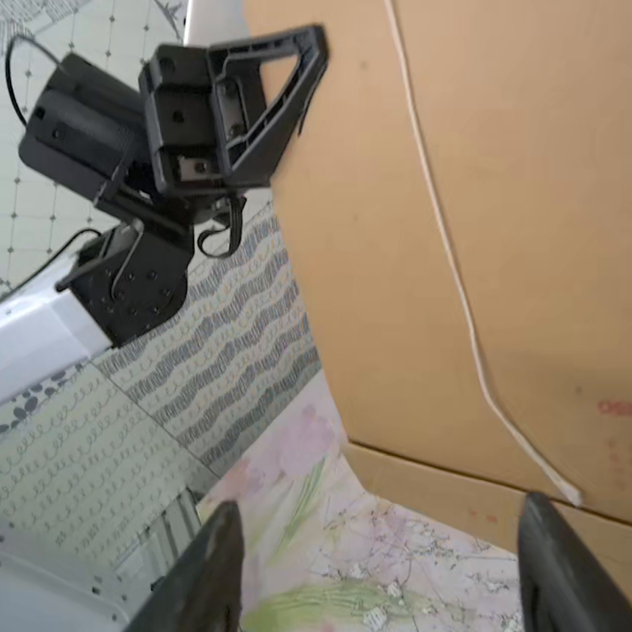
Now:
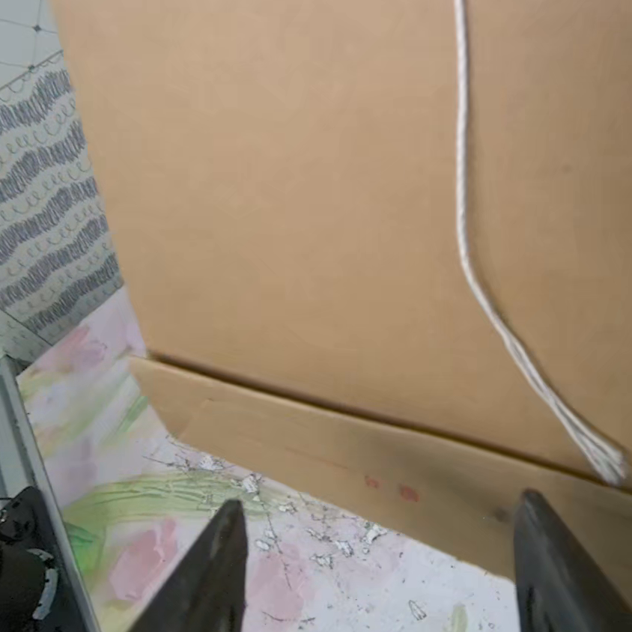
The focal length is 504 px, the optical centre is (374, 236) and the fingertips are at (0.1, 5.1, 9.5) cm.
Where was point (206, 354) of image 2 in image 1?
[379, 440]
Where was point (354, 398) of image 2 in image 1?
[452, 463]
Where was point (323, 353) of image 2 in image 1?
[434, 440]
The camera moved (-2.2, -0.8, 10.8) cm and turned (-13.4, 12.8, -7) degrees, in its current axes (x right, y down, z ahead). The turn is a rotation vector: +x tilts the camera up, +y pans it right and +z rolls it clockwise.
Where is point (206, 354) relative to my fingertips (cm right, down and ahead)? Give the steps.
Same point in image 1: (379, 440)
Lens distortion: small, but non-square pixels can throw off triangulation
Estimated depth ≈ 14.7 cm
Right of the camera ≈ -4.9 cm
Down from the camera ≈ 3.2 cm
From the fingertips = (right, down, depth) - fingertips = (-4.9, 3.2, 14.7) - (0.1, 5.1, 9.5) = (-5.0, -1.9, 5.2) cm
If I closed now, would that point be between the fingertips? no
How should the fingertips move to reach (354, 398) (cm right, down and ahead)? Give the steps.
Same point in image 1: (452, 463)
Lens distortion: small, but non-square pixels can throw off triangulation
Estimated depth ≈ 12.6 cm
Right of the camera ≈ -0.5 cm
Down from the camera ≈ 3.8 cm
From the fingertips = (right, down, depth) - fingertips = (-0.5, 3.8, 12.6) - (0.1, 5.1, 9.5) = (-0.6, -1.3, 3.1) cm
If I closed now, would that point be between the fingertips? no
